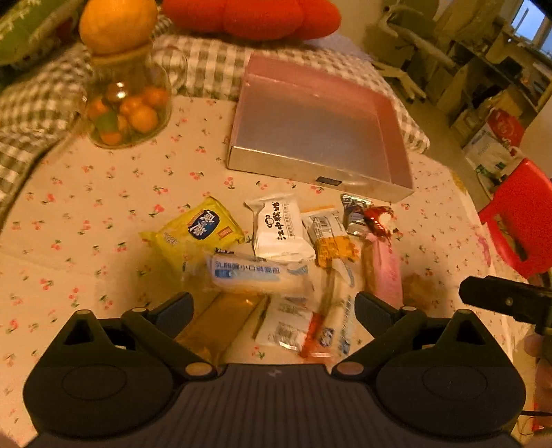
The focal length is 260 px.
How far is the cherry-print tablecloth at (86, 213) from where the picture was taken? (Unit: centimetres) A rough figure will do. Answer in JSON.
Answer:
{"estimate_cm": 23}
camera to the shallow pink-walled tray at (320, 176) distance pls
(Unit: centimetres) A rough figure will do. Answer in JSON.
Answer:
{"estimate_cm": 30}
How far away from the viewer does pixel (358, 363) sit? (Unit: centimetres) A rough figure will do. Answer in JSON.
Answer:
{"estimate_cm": 6}
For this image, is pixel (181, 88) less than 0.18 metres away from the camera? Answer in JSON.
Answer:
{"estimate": false}
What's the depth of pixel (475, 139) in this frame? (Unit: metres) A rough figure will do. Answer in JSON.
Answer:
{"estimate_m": 1.25}
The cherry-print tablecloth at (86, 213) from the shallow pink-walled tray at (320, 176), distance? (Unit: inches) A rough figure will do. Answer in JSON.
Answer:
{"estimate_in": 11}
